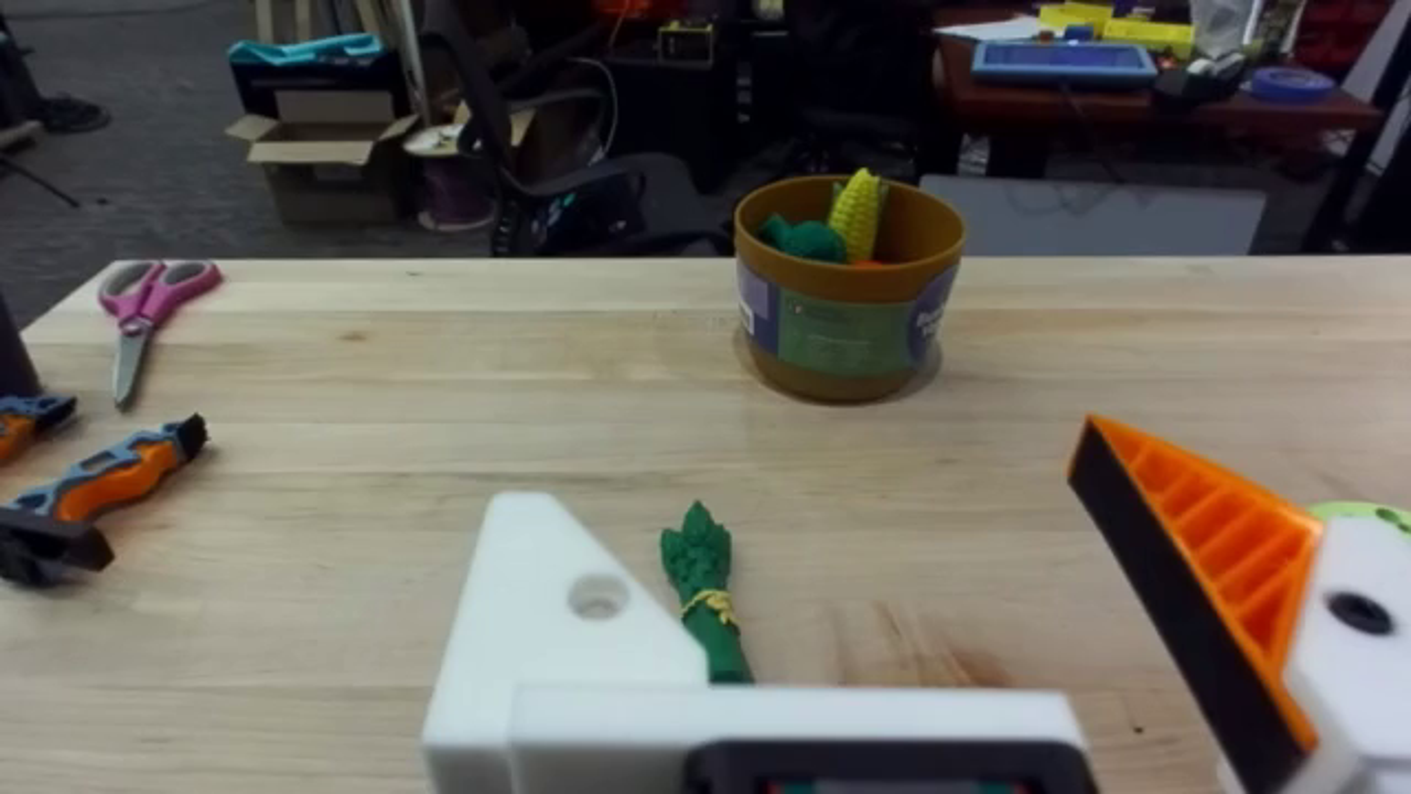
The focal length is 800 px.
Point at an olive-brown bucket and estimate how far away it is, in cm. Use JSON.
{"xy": [841, 320], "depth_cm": 45.3}
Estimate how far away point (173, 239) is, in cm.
262.6
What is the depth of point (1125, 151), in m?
1.463
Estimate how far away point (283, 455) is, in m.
0.464
